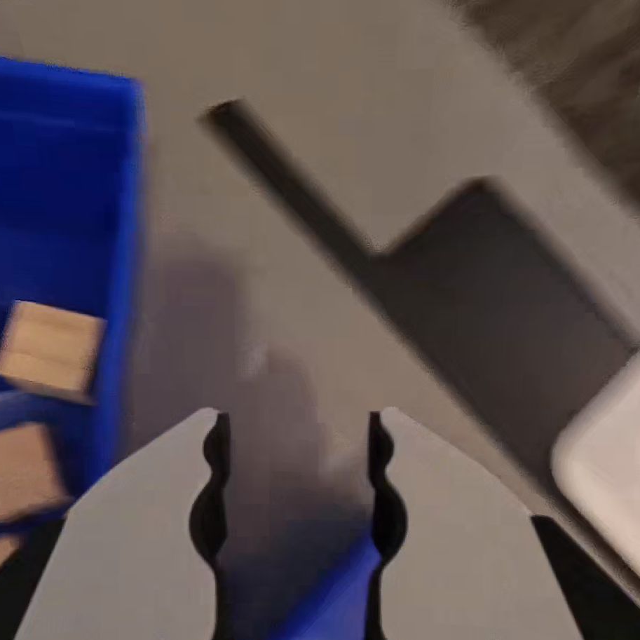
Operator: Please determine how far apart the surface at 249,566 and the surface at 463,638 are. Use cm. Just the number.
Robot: 25.3
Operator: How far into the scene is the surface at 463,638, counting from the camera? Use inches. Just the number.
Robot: 2.6
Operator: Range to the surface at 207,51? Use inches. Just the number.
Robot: 15.6
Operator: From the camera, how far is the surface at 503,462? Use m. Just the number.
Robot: 0.337
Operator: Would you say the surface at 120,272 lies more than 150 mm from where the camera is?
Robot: yes
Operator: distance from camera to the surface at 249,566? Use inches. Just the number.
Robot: 11.5
